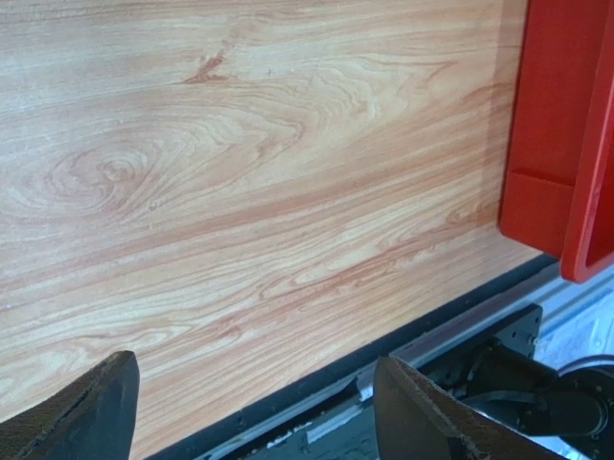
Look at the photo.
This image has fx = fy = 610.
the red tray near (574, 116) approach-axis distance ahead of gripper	27.3 centimeters
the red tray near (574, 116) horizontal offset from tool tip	right by 21.1 centimeters
